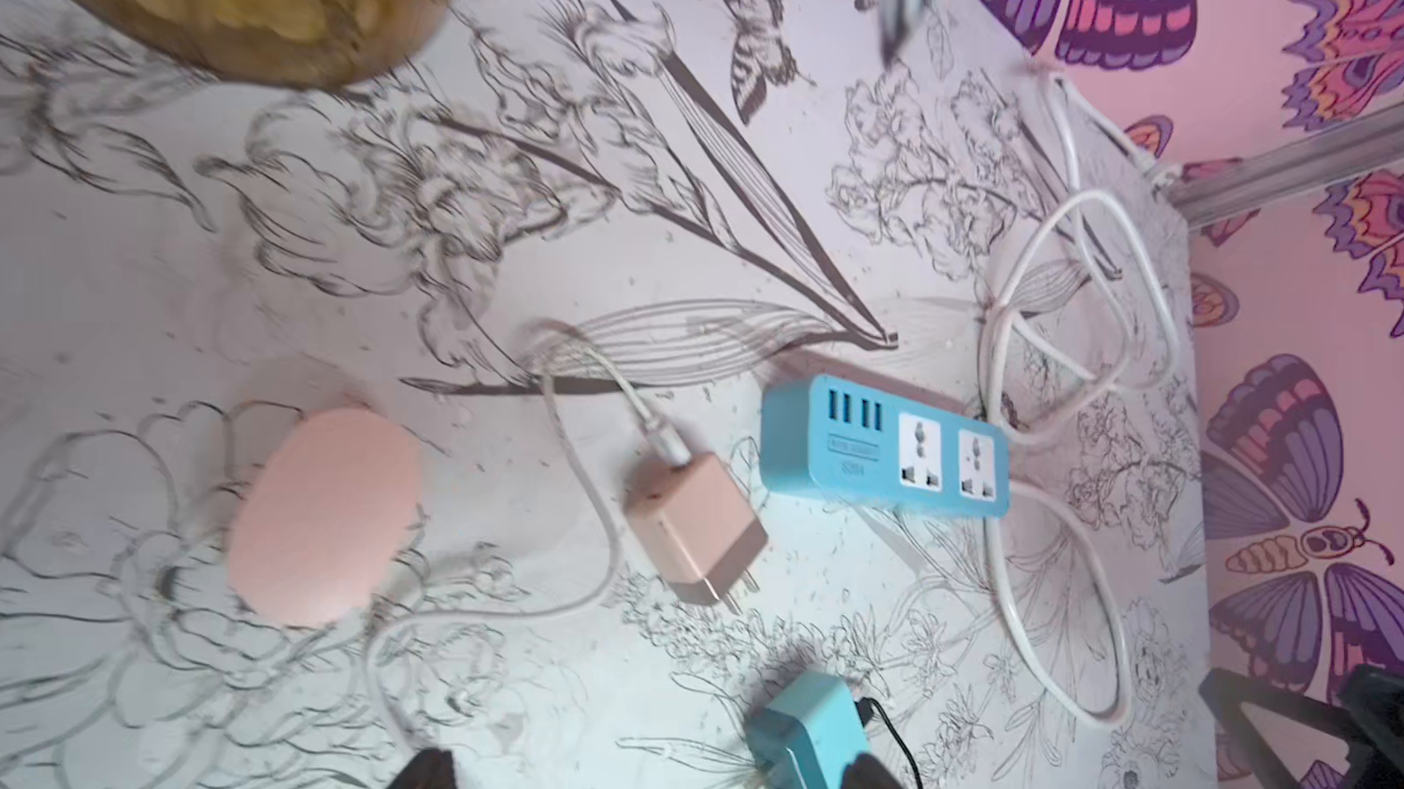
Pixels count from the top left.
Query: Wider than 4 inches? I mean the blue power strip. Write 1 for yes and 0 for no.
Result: 0
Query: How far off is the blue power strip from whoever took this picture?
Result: 11.0 inches
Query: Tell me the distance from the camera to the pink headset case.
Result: 6.6 inches
